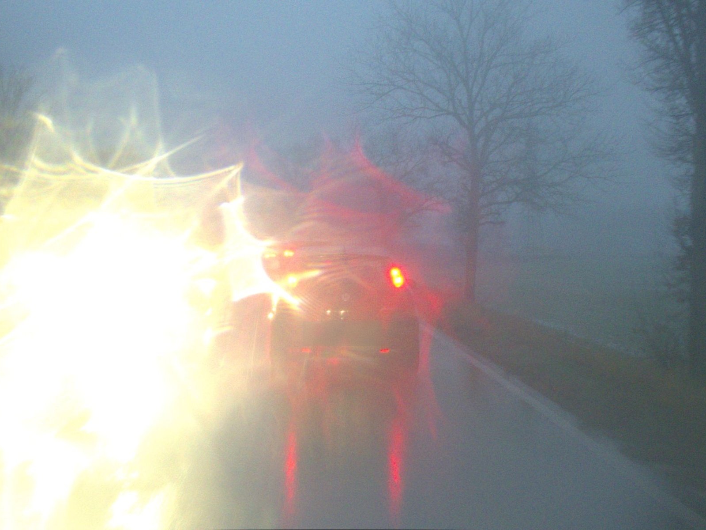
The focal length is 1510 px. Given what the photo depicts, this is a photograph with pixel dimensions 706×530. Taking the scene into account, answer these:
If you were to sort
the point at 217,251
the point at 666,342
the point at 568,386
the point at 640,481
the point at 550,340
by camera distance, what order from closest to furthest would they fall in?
the point at 640,481 < the point at 568,386 < the point at 550,340 < the point at 666,342 < the point at 217,251

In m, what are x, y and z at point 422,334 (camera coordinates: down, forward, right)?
(0.72, 15.85, 0.72)

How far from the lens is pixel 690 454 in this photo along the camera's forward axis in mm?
10648

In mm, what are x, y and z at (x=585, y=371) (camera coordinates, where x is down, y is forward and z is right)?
(1157, 16607, 2550)

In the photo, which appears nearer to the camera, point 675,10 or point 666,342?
point 675,10

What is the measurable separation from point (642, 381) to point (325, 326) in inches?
131

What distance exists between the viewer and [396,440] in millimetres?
15881

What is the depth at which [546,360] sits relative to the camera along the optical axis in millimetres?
18482

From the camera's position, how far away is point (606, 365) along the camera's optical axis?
17.0 m

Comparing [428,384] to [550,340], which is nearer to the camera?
[428,384]

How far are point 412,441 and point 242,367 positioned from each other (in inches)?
76.3

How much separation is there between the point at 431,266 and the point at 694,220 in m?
10.1

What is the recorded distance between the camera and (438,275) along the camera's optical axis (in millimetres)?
15957

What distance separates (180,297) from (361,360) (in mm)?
10333

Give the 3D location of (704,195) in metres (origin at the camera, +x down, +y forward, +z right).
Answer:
(-1.12, 24.62, 5.71)

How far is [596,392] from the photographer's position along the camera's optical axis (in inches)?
587

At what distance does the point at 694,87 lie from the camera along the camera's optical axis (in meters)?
24.7

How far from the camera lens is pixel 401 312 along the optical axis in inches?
626

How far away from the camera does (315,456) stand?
16.0 m

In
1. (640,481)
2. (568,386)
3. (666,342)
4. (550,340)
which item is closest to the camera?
(640,481)

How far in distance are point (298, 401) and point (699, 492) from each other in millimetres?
6962

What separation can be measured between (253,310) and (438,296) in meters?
1.94

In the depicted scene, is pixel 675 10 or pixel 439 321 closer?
pixel 439 321
